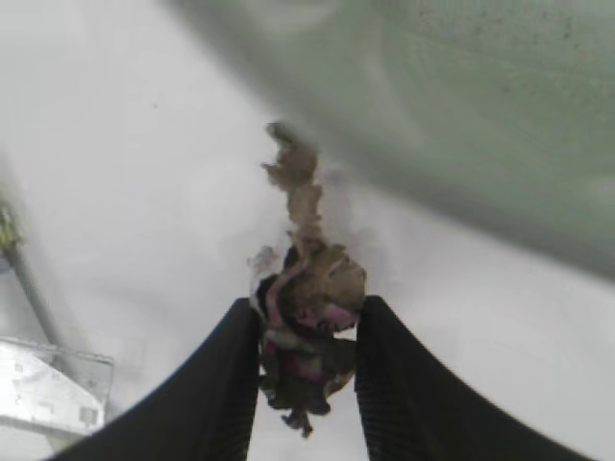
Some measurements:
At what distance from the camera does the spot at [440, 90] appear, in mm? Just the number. 114
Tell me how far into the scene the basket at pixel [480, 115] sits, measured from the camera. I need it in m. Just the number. 0.116
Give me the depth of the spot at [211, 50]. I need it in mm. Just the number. 113
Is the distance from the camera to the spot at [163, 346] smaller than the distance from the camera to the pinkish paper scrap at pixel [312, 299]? No.
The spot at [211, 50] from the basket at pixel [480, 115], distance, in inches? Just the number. 2.6
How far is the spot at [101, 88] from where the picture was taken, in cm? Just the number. 11.7
